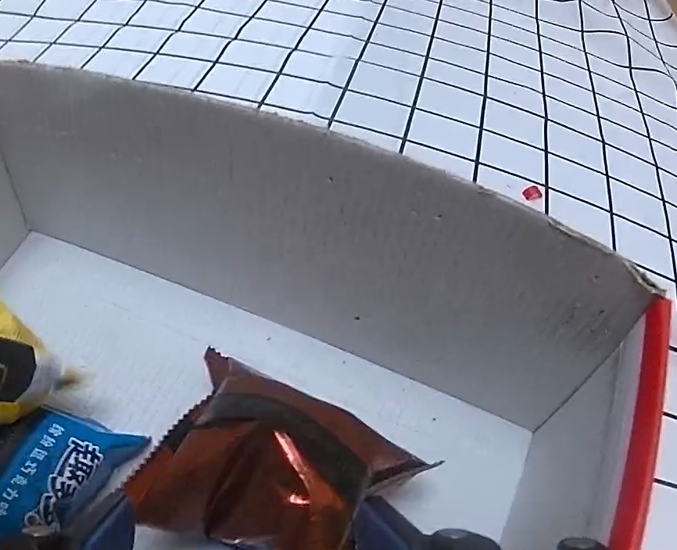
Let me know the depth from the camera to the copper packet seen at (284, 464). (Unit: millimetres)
148 millimetres
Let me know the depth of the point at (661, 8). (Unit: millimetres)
532 millimetres
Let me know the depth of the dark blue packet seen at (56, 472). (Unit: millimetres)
179 millimetres
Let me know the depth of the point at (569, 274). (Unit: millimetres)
183 millimetres
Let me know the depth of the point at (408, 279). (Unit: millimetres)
215 millimetres
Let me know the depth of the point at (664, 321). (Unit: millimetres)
161 millimetres
